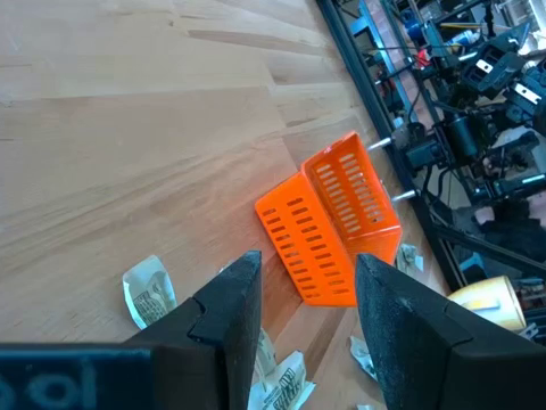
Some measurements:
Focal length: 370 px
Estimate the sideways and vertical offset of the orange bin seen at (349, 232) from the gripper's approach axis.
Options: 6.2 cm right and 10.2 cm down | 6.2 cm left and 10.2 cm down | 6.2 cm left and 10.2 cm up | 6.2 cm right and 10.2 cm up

6.2 cm right and 10.2 cm down

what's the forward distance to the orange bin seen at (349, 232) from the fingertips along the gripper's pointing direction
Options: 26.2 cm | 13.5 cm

26.2 cm

